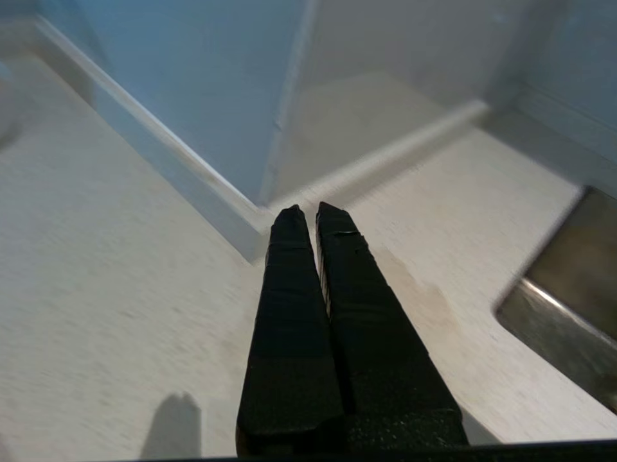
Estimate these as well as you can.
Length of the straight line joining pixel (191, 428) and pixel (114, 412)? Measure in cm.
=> 5.1 centimetres
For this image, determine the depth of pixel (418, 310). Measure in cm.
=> 39.4 centimetres
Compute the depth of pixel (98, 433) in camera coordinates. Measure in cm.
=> 25.0 centimetres
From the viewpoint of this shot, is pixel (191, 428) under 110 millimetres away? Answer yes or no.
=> no
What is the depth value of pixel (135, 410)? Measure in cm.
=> 26.7 centimetres
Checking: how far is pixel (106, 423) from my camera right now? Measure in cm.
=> 25.6 centimetres
